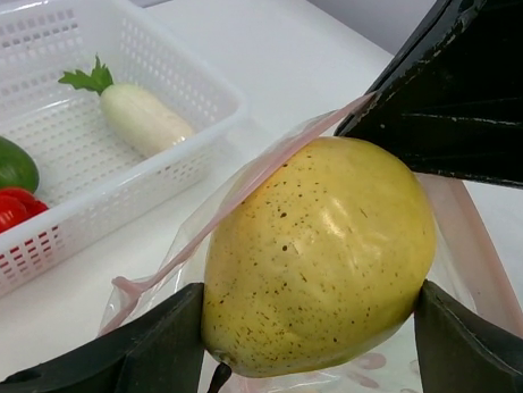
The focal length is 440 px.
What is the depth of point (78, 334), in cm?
36.5
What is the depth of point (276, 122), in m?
0.569
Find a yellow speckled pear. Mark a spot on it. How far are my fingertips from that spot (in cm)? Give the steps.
Where the fingertips would meet: at (309, 294), depth ≈ 14.9 cm
Yellow speckled pear: at (318, 254), depth ≈ 11.8 cm
Forward = object depth - fingertip depth = 11.8 - 14.9 = -3.1 cm
Right of the fingertips ≈ 0.2 cm
Down from the fingertips ≈ -1.4 cm
Total distance = sqrt(forward^2 + right^2 + down^2) = sqrt((-3.1)^2 + 0.2^2 + (-1.4)^2) = 3.4 cm
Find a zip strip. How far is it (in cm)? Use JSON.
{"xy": [270, 169], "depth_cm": 13.0}
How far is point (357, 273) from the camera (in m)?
0.120
